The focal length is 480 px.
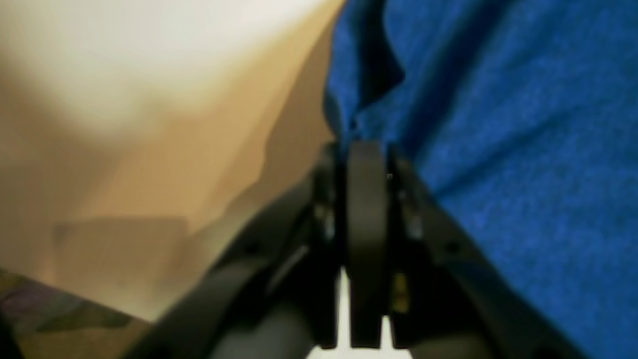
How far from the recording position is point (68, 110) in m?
0.178

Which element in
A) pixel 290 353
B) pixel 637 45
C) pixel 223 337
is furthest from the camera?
pixel 637 45

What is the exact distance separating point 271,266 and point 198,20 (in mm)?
118

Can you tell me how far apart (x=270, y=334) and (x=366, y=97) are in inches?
3.59

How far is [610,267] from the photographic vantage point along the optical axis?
14.8 cm

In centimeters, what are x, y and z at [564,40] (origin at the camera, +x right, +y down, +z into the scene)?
(7.7, -4.4, 14.7)

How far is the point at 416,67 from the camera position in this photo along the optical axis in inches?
5.89

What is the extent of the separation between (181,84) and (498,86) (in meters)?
0.106

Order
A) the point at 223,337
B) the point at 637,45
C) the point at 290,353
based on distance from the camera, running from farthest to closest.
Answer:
the point at 637,45 > the point at 290,353 > the point at 223,337

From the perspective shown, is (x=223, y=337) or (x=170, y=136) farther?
(x=170, y=136)

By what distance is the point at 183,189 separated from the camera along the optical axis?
17.4 cm

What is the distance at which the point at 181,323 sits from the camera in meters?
0.070

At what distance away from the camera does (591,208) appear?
0.147 m

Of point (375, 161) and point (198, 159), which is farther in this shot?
point (198, 159)

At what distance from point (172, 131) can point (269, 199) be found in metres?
0.041

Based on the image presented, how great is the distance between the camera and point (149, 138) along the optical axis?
17.5 centimetres

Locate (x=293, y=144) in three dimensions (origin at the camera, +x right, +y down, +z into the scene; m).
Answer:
(-0.008, -0.012, 0.169)

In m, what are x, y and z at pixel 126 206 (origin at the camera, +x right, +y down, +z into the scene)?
(-0.068, 0.010, 0.177)

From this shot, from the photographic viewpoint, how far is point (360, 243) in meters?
0.099

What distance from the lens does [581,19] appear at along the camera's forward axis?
0.481 ft

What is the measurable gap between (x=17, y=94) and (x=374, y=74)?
0.418ft

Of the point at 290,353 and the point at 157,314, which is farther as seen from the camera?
the point at 157,314

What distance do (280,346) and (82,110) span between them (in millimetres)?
130
